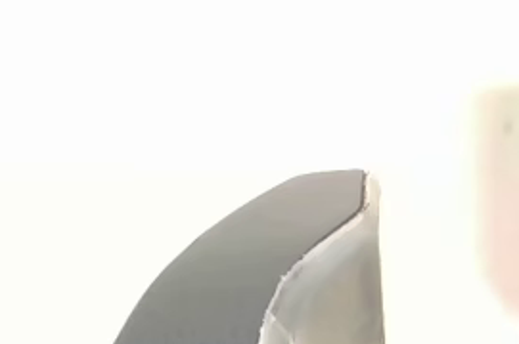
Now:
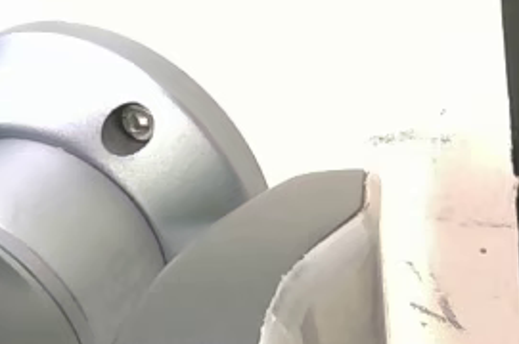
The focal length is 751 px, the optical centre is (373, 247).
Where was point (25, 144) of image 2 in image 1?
out of view
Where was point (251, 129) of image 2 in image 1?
out of view
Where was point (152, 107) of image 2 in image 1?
out of view
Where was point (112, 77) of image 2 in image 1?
out of view
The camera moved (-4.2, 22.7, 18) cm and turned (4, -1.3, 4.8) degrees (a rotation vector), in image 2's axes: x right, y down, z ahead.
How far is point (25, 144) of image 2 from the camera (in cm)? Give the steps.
Match in image 1: out of view, so can't triangulate
Estimated depth: about 17.8 cm
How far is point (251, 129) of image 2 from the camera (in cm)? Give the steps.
Match in image 1: out of view, so can't triangulate
Estimated depth: about 18.9 cm
